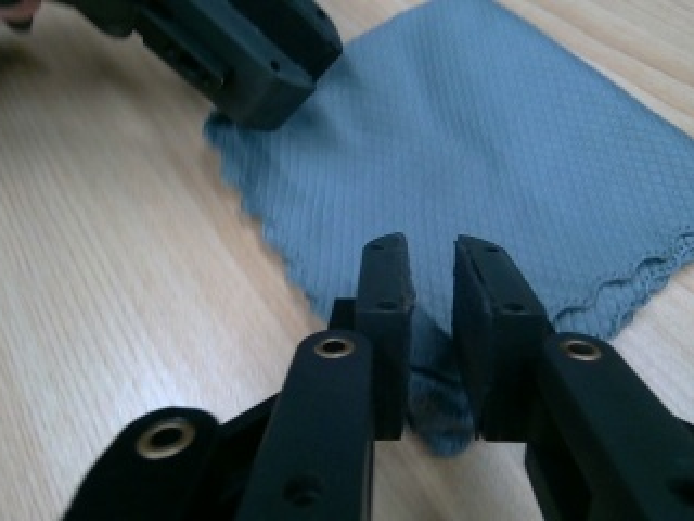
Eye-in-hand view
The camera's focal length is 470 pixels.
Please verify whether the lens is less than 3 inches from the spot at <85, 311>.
No.

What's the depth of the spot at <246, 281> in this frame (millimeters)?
About 134 millimeters.

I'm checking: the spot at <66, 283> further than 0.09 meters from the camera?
Yes.

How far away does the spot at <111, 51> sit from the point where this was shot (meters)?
About 0.198 meters.

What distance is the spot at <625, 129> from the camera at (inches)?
About 5.5 inches.

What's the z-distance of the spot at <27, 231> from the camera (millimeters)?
About 152 millimeters.

